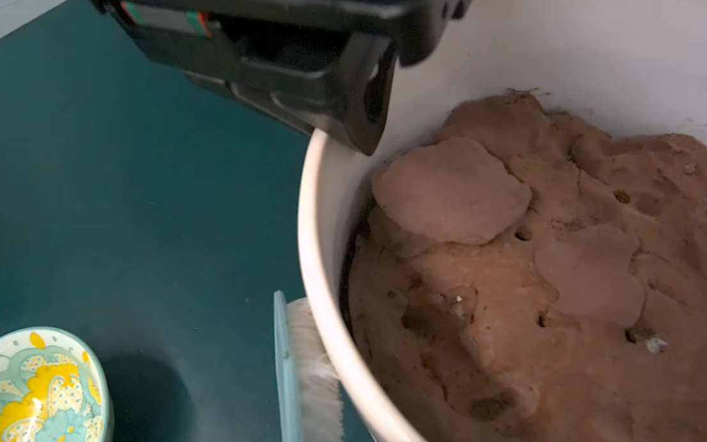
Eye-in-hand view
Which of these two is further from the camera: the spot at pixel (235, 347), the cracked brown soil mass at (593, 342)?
the spot at pixel (235, 347)

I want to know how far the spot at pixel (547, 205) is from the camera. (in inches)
about 8.0 inches

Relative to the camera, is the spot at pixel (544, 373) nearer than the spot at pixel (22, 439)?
yes

